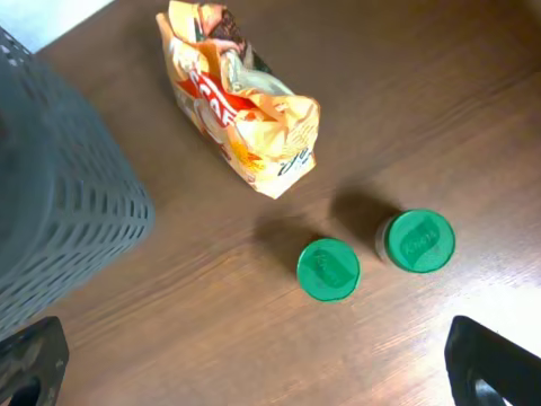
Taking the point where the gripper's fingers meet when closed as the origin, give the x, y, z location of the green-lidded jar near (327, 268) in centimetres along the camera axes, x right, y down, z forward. (7.0, 3.5, 28.4)
